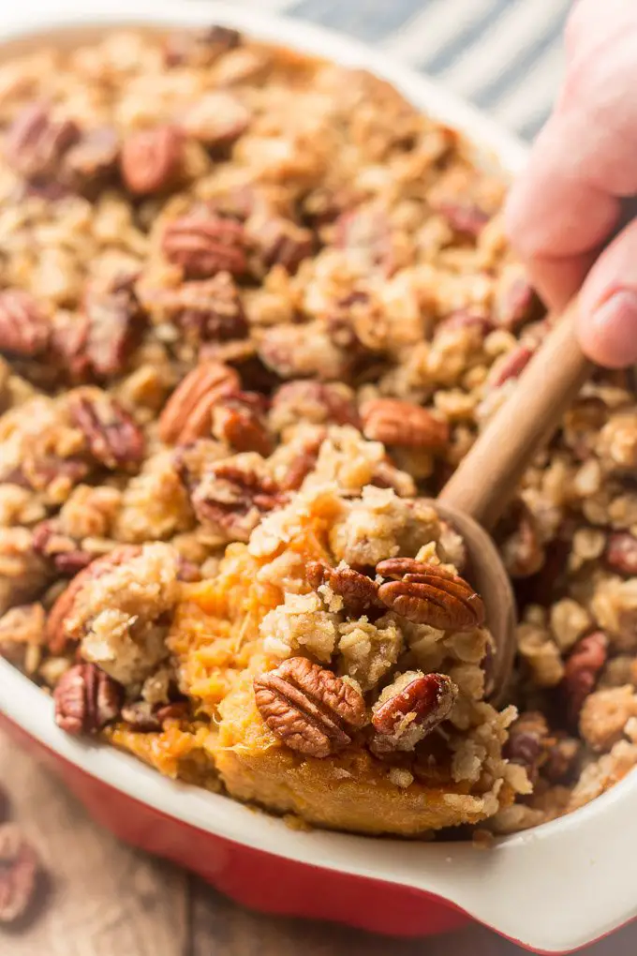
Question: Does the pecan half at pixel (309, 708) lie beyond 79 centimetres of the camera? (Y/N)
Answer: N

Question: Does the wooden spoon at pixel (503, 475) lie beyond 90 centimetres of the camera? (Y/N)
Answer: N

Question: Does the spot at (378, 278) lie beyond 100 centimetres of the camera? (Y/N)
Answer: N

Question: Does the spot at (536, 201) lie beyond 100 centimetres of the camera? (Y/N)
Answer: N

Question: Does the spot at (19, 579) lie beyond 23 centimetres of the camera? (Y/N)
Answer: Y

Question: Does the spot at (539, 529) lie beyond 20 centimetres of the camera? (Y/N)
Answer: Y

